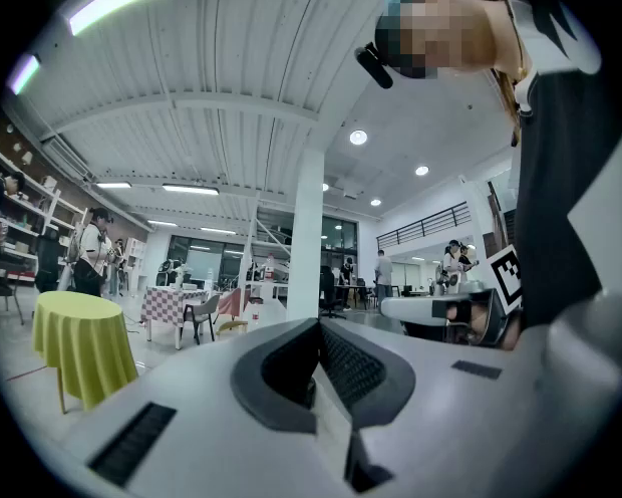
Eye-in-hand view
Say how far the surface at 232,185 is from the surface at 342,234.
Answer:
It's about 5.69 meters.
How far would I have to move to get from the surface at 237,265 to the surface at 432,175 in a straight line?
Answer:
It comes to 8.20 meters.
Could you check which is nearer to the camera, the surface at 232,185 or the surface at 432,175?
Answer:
The surface at 232,185, it seems.
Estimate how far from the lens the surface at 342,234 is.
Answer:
I'd estimate 7.48 meters.
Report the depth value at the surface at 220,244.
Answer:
4.97 meters, roughly.
